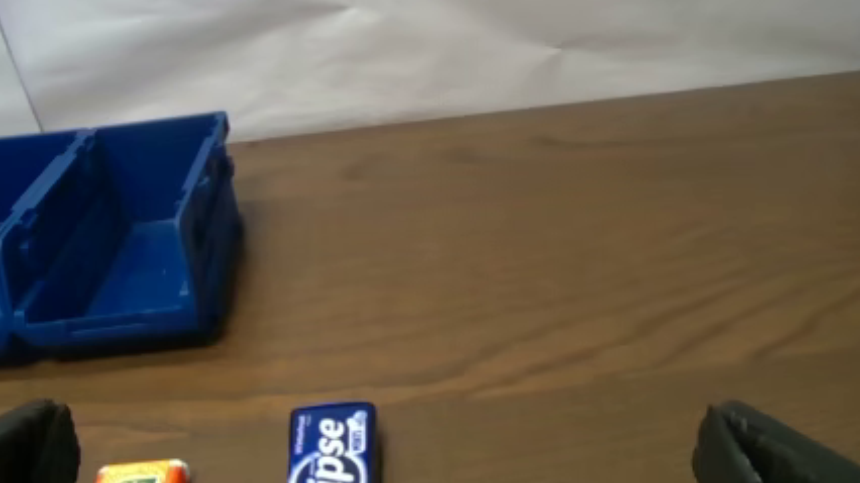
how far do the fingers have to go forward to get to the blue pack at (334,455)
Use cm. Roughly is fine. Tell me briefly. Roughly 12 cm.
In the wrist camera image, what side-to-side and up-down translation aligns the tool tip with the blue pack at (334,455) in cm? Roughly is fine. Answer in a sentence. Shift it 3 cm to the left and 15 cm down.
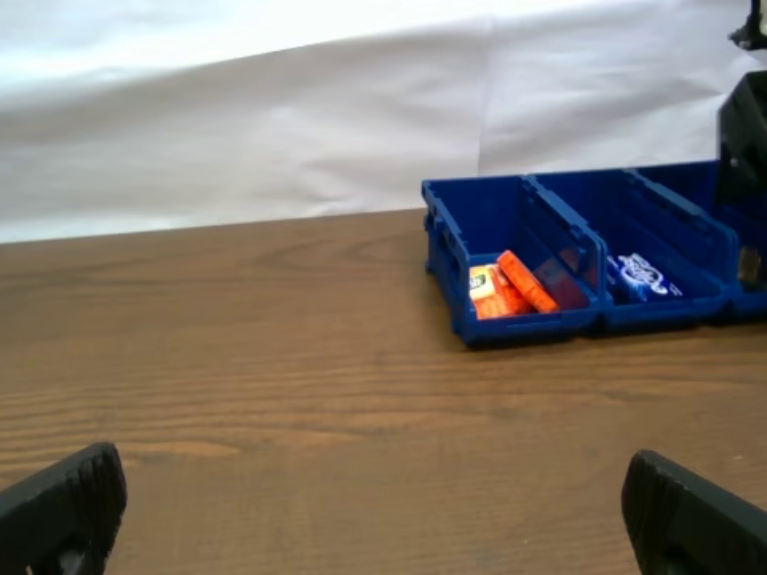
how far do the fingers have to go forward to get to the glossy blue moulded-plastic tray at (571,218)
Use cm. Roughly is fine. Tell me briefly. Roughly 31 cm.
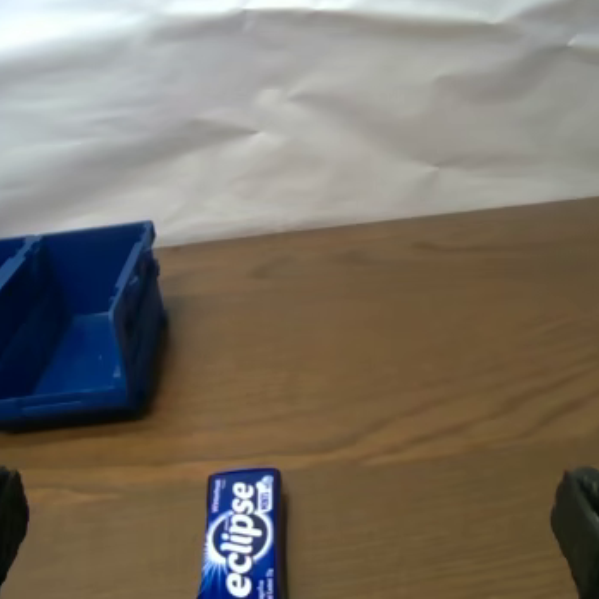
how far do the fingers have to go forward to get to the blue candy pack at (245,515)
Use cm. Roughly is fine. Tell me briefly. Roughly 12 cm.
